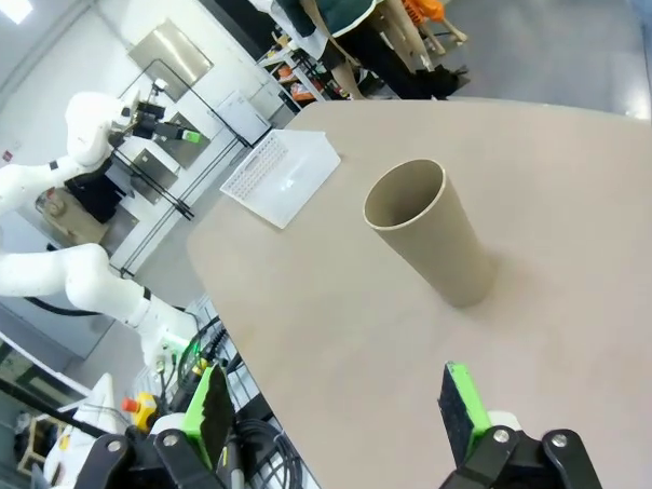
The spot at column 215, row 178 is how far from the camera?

409.8 centimetres

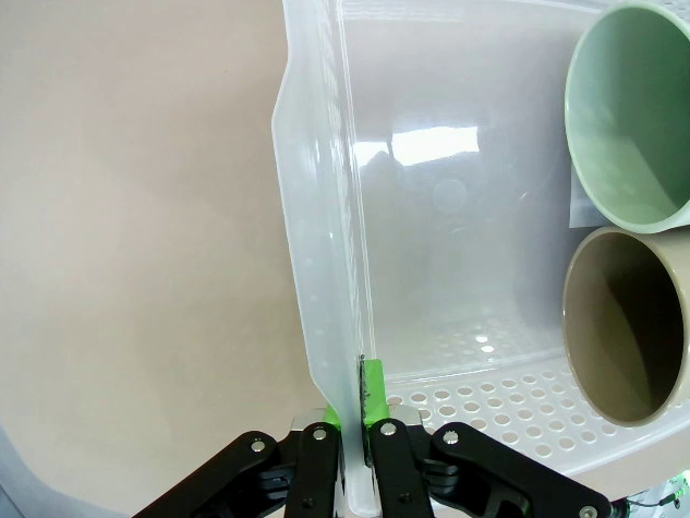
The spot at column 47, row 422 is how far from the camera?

28.4 centimetres

